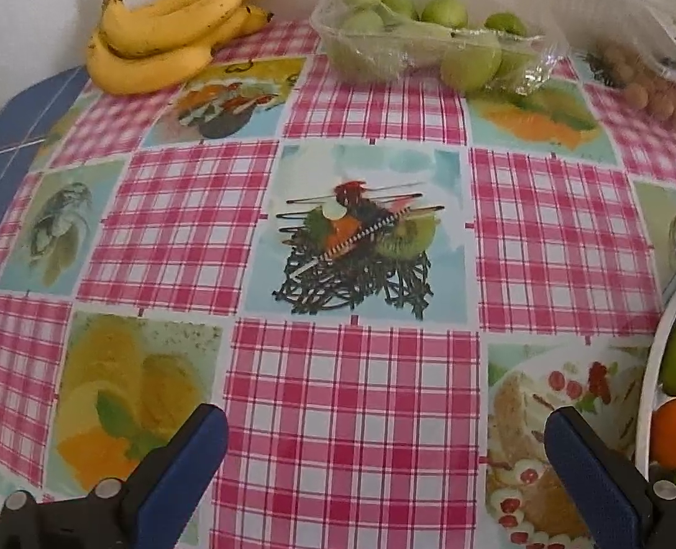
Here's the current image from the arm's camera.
1. Distance of the spot at (490, 331) from the lens (centimetres)?
17.8cm
2. nearer the camera? the spot at (267, 127) or the spot at (180, 310)
the spot at (180, 310)
3. From the camera's point of view, is the spot at (536, 338) or the spot at (442, 218) farther away?
the spot at (442, 218)
